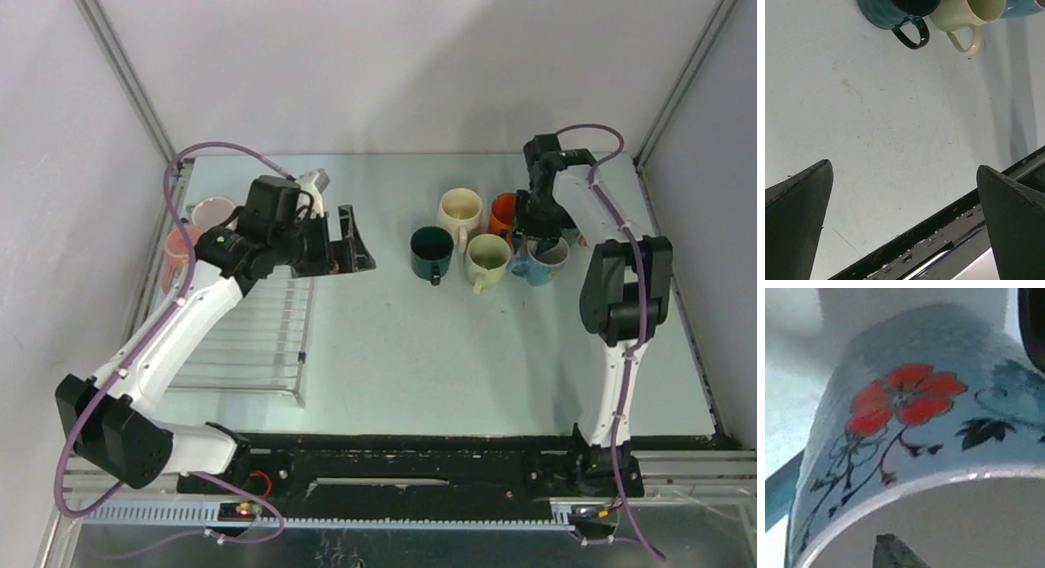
depth from camera for the blue floral cup near (963, 428)
Give it in cm. Roughly is fine. Tell me briefly.
Answer: Estimated at 12 centimeters.
For this image, determine the depth of the spot at pixel (778, 507). Give it in cm. Roughly is fine. Tell me briefly.
Answer: Around 19 centimeters.
What's the straight distance from the spot at pixel (955, 388) over to the spot at pixel (900, 470)? Give it in cm. Roughly is fine. Answer in a sentence.
Answer: I get 3 centimeters.
Could you check which is nearer to the camera, the spot at pixel (900, 470) or the spot at pixel (880, 391)? Tell me briefly.
Answer: Looks like the spot at pixel (900, 470).
Depth ordering question: the spot at pixel (897, 551) in front of the spot at pixel (903, 523) relative to the camera? (Y/N)
Answer: Y
What distance is the spot at pixel (845, 316) from the camera at? Give it in cm. Roughly is fine. Answer in a sentence.
Answer: The spot at pixel (845, 316) sits about 20 centimeters away.
Distance of the spot at pixel (955, 388) from the lens? Give it in cm. Roughly is fine. Tell me briefly.
Answer: 13 centimeters, roughly.
